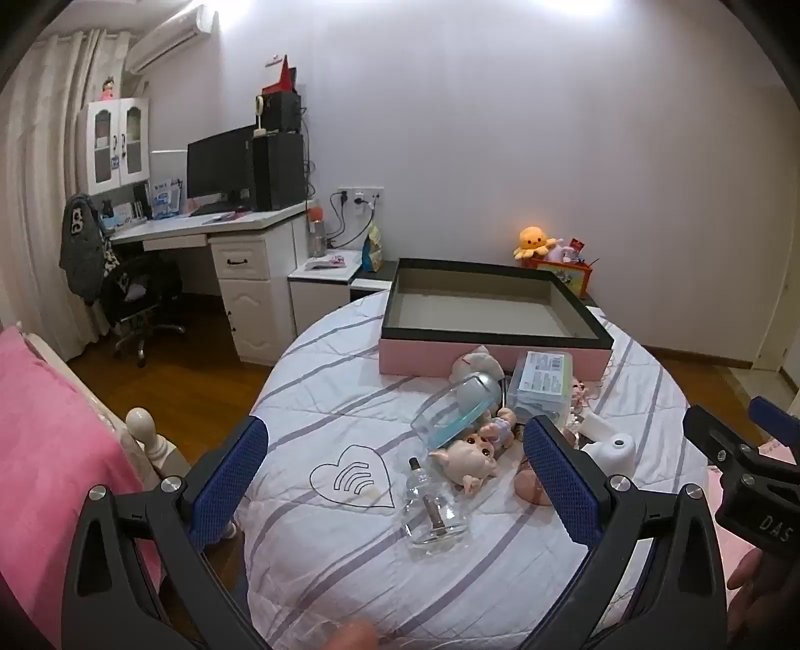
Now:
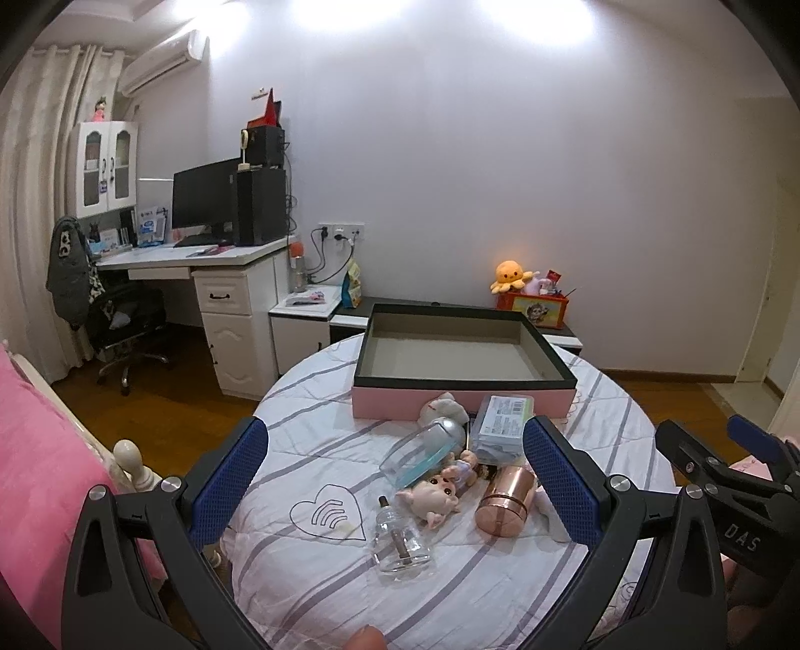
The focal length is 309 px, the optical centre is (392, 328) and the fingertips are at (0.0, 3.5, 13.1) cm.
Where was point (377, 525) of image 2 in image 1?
[407, 490]
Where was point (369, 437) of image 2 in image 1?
[397, 394]
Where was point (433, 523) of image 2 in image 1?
[470, 487]
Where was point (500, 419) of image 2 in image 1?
[539, 375]
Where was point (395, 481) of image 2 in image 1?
[427, 441]
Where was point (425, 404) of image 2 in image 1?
[458, 358]
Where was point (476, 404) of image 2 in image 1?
[511, 360]
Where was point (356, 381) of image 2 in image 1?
[384, 332]
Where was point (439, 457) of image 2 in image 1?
[476, 415]
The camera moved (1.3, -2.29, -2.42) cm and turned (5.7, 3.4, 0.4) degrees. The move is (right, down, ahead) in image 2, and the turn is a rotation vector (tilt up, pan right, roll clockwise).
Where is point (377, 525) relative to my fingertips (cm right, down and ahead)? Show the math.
Same point in image 1: (407, 490)
Lens distortion: too large to triangulate
Depth by eye ≈ 22.7 cm
Right of the camera ≈ -1.3 cm
Down from the camera ≈ 17.0 cm
Offset = (right, down, depth) − fingertips = (-1.3, 17.0, 22.7) − (0.0, 3.5, 13.1) = (-1.3, 13.5, 9.6) cm
Is that point where the fingertips would close? no
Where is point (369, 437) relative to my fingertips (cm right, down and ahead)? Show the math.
Same point in image 1: (397, 394)
Lens distortion: too large to triangulate
Depth by eye ≈ 33.1 cm
Right of the camera ≈ -2.5 cm
Down from the camera ≈ 12.2 cm
Offset = (right, down, depth) − fingertips = (-2.5, 12.2, 33.1) − (0.0, 3.5, 13.1) = (-2.5, 8.7, 20.0) cm
Is that point where the fingertips would close? no
